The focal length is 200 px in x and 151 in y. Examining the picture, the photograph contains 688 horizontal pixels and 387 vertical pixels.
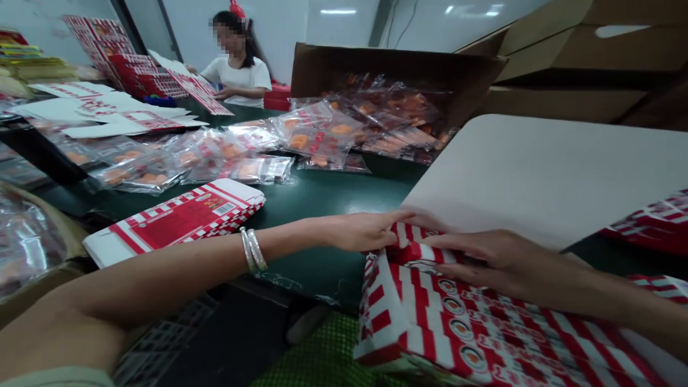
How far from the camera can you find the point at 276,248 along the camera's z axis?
0.615 feet

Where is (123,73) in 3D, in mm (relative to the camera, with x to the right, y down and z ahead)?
(-1339, -977, 894)

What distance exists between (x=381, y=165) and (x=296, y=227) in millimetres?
663

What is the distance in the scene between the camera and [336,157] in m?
0.69

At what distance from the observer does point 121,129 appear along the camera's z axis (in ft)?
1.88

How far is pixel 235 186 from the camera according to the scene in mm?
430

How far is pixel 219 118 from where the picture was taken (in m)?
1.28

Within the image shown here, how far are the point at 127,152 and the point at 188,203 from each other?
47.0cm

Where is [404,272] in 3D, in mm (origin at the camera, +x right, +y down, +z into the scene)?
(65, 119, 254)

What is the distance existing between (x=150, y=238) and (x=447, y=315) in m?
0.43

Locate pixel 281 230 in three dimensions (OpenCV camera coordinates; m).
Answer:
(-0.062, 0.049, 0.190)

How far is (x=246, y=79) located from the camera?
1152mm

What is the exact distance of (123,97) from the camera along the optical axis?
2.589ft

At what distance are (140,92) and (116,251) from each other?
1.58 m

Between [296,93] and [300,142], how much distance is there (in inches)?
13.34

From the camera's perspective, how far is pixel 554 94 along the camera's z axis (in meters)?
0.95

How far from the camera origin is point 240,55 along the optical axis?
1078mm

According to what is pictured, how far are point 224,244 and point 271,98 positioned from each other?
7.023 feet
